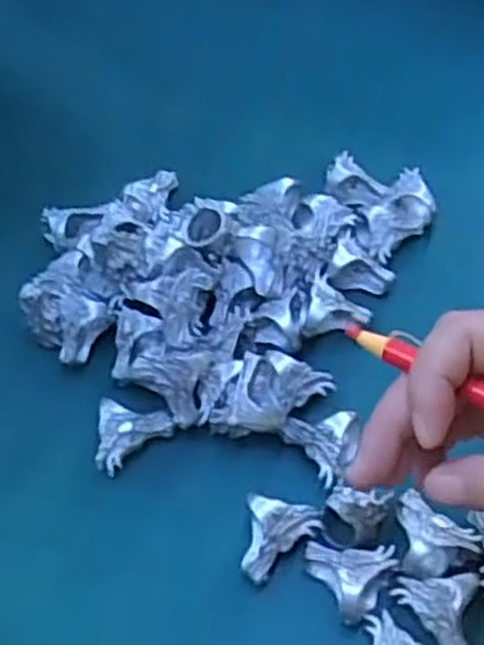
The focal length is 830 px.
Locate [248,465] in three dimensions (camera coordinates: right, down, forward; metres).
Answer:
(0.004, 0.068, 0.400)

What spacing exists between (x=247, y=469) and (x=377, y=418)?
118 millimetres

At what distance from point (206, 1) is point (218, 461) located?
0.347 metres

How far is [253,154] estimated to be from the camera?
0.570 meters

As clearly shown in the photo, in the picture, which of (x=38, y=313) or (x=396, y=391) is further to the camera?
(x=38, y=313)

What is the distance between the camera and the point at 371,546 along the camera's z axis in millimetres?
369

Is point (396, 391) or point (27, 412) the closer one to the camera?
point (396, 391)

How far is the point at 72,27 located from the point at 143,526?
381mm

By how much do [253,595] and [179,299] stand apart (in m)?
0.140

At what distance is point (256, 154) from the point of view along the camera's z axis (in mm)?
571

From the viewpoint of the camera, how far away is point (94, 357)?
1.441 ft

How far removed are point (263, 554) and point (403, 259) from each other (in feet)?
0.592

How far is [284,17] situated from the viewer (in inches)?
22.48

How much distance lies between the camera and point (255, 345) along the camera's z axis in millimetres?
434

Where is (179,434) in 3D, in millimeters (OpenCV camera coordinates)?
(-30, 53, 409)

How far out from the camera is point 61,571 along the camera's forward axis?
0.388m

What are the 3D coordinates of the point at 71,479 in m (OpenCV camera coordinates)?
(-0.081, 0.075, 0.408)

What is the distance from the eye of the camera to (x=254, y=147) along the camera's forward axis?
572mm

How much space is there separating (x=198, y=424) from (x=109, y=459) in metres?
0.045

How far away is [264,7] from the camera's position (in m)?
0.572
